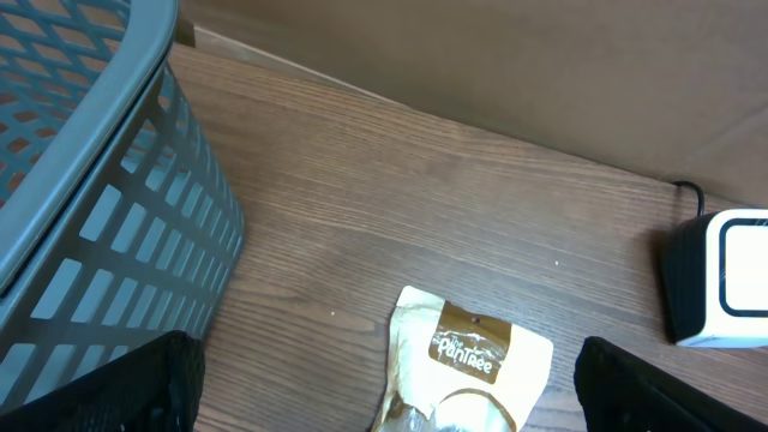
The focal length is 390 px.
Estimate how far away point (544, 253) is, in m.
0.418
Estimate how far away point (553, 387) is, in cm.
37.2
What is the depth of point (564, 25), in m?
0.326
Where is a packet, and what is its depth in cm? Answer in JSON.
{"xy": [468, 364], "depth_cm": 35.9}
